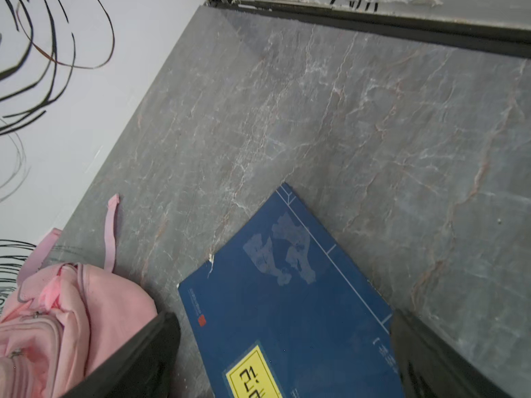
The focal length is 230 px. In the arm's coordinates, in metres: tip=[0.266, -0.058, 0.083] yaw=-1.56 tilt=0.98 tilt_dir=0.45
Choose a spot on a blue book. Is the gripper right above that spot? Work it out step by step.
Blue book: pixel (289, 315)
Going straight down, the gripper lands at: (336, 310)
Offset right in the picture ≈ -0.033 m
Offset up in the picture ≈ -0.005 m
Picture right, in the arm's axes = (cos(yaw), sin(yaw)) = (cos(-1.56), sin(-1.56)) = (0.011, -1.000)
Picture up, in the arm's axes = (-sin(yaw), cos(yaw)) = (1.000, 0.011)
Move = offset right · picture right + offset up · picture up = -0.033 · (0.011, -1.000) + (-0.005) · (1.000, 0.011) = (-0.005, 0.033) m
Target = tip + move = (0.266, -0.058) + (-0.005, 0.033) = (0.261, -0.025) m
Length of the move = √((-0.005)² + 0.033²) = 0.033 m
Lined up (within 0.02 m)? 0.033 ≥ 0.02, so no
